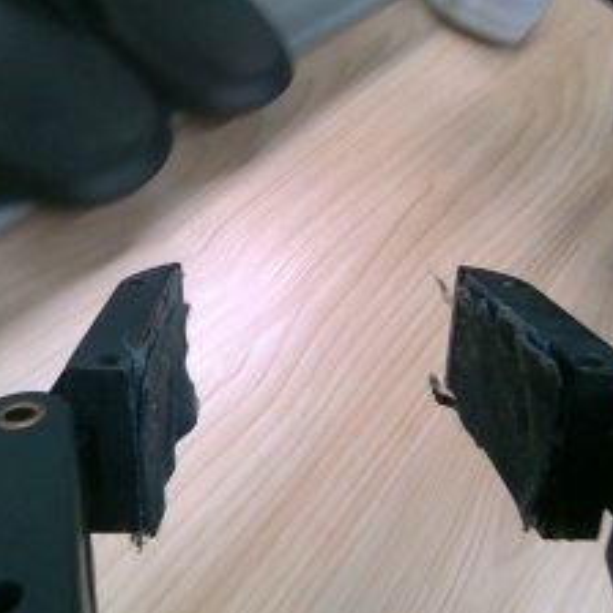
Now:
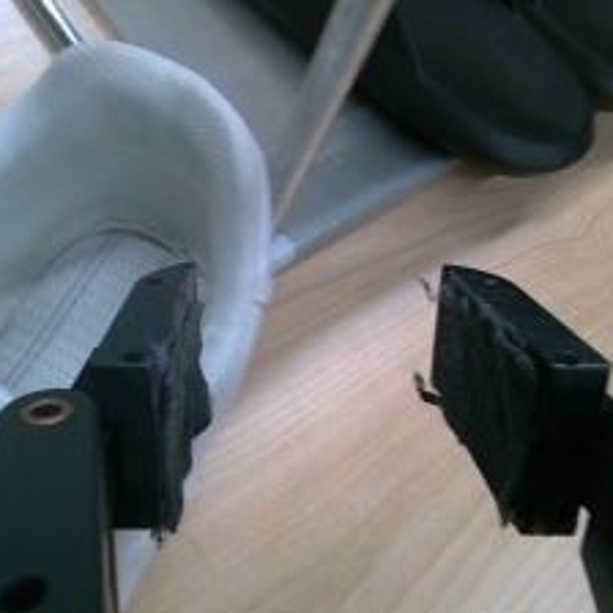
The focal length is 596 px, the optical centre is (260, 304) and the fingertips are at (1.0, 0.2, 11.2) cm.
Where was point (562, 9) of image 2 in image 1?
[156, 31]
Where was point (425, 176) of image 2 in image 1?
out of view
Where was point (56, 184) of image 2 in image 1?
out of view
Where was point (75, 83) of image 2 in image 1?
out of view
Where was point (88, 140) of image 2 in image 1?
out of view
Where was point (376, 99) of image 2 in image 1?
out of view
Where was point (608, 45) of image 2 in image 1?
[211, 59]
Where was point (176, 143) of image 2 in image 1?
out of view
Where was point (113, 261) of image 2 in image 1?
out of view
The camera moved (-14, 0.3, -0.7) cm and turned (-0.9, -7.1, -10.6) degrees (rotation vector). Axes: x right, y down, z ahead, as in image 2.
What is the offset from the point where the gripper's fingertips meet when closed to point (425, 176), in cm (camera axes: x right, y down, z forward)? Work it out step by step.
Same point in image 1: out of view, so can't triangulate
Depth by eye ≈ 25.3 cm
Right of the camera = (x − centre x) × depth / focal length = (425 − 260) × 25.3 / 596 = 7.0 cm
Down from the camera = (y − centre y) × depth / focal length = (176 − 304) × 25.3 / 596 = -5.4 cm
Offset = (right, down, depth) − fingertips = (7.0, -5.4, 25.3) − (1.0, 0.2, 11.2) = (6.0, -5.6, 14.1) cm
Is that point where the fingertips would close? no
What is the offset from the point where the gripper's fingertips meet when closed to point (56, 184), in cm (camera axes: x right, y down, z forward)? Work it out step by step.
Same point in image 1: out of view, so can't triangulate
Depth by eye ≈ 16.9 cm
Right of the camera = (x − centre x) × depth / focal length = (56 − 260) × 16.9 / 596 = -5.8 cm
Down from the camera = (y − centre y) × depth / focal length = (184 − 304) × 16.9 / 596 = -3.4 cm
Offset = (right, down, depth) − fingertips = (-5.8, -3.4, 16.9) − (1.0, 0.2, 11.2) = (-6.8, -3.6, 5.7) cm
Is that point where the fingertips would close? no
